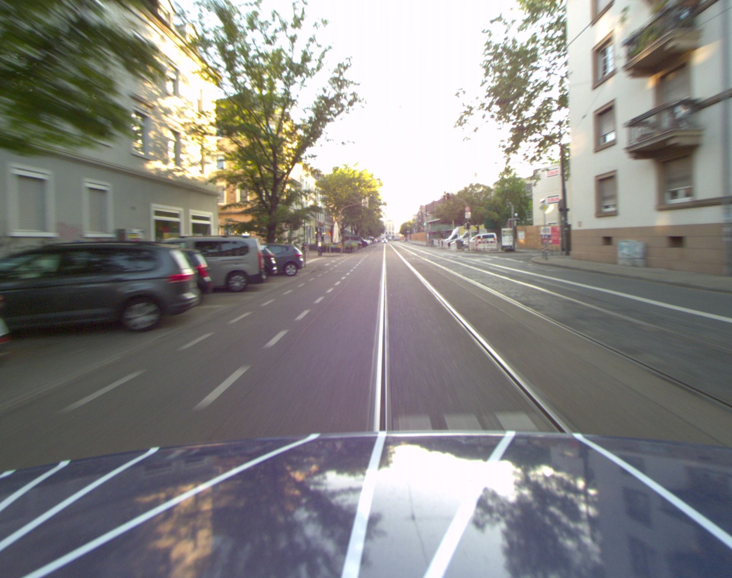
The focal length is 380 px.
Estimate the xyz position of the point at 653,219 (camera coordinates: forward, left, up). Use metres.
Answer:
(14.11, -11.27, 2.74)

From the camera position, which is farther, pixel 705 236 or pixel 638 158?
pixel 638 158

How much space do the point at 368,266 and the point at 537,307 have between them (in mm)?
15181

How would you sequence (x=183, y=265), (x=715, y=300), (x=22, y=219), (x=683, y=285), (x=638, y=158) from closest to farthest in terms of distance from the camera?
(x=183, y=265) → (x=715, y=300) → (x=683, y=285) → (x=22, y=219) → (x=638, y=158)

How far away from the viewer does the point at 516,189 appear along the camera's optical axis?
65191 mm

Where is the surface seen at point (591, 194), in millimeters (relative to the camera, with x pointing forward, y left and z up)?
(18315, -11463, 4816)

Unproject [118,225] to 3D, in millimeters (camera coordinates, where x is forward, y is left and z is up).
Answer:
(15472, 9872, 2596)

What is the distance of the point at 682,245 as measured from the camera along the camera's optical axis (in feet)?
43.4

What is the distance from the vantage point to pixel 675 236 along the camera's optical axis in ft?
42.9

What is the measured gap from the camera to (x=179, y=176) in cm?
1956

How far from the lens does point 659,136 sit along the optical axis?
484 inches

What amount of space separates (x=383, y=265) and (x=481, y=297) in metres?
12.8

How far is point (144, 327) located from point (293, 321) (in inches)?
108

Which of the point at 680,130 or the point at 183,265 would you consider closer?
the point at 183,265

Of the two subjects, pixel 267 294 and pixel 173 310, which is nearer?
pixel 173 310

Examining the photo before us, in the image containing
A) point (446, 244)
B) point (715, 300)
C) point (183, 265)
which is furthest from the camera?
point (446, 244)

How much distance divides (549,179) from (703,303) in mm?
34172

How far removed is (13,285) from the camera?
21.9ft

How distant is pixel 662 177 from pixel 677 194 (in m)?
1.09

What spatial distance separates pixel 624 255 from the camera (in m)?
15.6

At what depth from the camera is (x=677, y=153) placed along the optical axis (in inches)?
492

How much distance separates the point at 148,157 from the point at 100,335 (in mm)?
12456

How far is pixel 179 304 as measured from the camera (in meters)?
7.48
